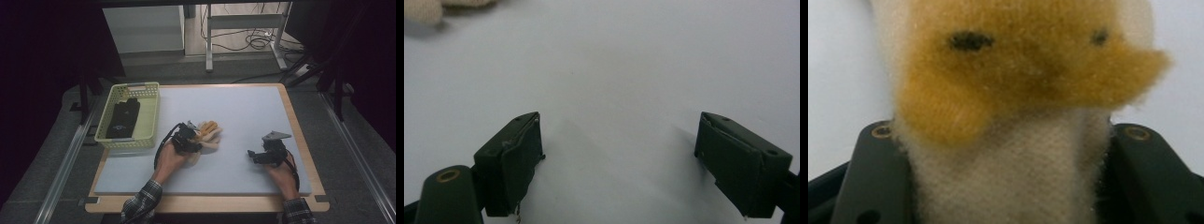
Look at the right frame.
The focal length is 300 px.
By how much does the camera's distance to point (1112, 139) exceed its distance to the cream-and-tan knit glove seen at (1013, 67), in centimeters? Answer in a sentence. Point (1112, 139) is more remote from the camera than the cream-and-tan knit glove seen at (1013, 67) by 2.4 cm.
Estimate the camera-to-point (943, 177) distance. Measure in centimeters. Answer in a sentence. The distance between the lens and point (943, 177) is 6.5 cm.
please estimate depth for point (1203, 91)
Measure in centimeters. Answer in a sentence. The camera is separated from point (1203, 91) by 14.3 cm.
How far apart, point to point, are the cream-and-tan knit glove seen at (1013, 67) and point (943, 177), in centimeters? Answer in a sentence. Measured in 3D, the distance from the cream-and-tan knit glove seen at (1013, 67) to point (943, 177) is 2.9 cm.
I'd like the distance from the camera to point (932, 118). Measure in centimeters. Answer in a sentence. Seen from the camera, point (932, 118) lies at a depth of 5.9 cm.
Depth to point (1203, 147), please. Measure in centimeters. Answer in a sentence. The distance from the camera to point (1203, 147) is 13.7 cm.
